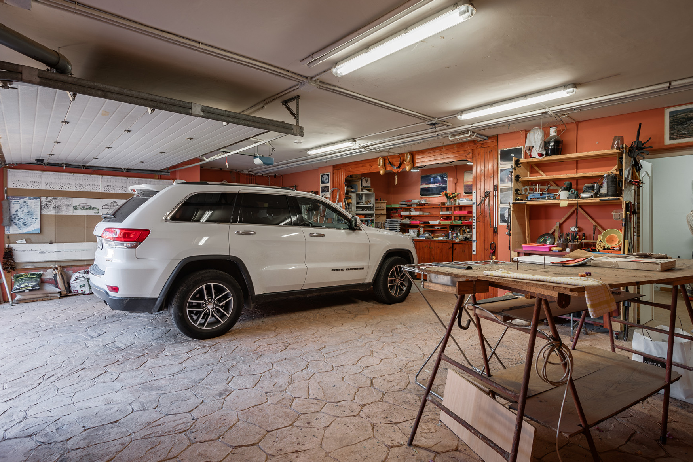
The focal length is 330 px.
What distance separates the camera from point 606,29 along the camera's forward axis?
116 inches

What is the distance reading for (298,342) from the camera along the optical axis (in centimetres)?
368

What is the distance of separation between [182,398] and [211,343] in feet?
3.74

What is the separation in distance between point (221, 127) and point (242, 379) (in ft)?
10.6

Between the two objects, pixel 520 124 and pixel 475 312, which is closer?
pixel 475 312

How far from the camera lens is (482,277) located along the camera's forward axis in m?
1.67

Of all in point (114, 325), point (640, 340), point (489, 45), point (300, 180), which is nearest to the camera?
point (640, 340)

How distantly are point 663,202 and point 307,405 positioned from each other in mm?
6563

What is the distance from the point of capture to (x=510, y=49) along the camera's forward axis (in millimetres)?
3344

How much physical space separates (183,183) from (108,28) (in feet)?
5.01

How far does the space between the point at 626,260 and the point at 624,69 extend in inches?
110

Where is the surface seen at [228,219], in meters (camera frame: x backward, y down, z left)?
(-3.91, -0.14, 1.39)

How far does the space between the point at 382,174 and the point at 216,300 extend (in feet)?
18.6

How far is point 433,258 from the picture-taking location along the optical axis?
898cm

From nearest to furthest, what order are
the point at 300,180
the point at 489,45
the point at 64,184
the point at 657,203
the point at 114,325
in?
the point at 489,45 → the point at 114,325 → the point at 657,203 → the point at 64,184 → the point at 300,180

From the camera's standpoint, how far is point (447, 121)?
576 cm

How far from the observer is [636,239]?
4.36 metres

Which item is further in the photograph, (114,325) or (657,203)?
(657,203)

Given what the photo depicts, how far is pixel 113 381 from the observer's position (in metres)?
2.81

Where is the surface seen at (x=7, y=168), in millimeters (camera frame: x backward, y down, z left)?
(-6255, -1172, 6335)

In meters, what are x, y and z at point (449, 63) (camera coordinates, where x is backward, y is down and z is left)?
(-3.64, -1.86, -1.16)

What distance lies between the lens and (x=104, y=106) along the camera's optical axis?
3.66 m

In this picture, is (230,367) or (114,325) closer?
(230,367)
